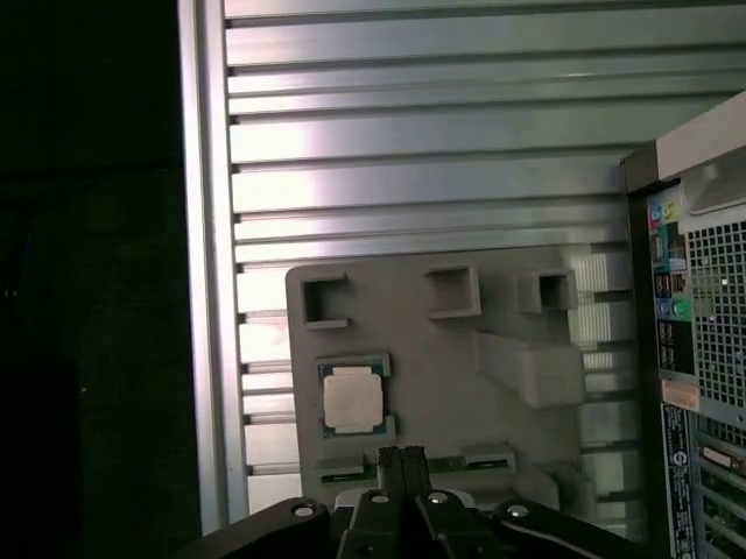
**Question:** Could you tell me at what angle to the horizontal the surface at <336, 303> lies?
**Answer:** 2°

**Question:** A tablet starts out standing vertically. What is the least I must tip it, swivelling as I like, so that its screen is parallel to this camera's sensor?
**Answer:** 88°

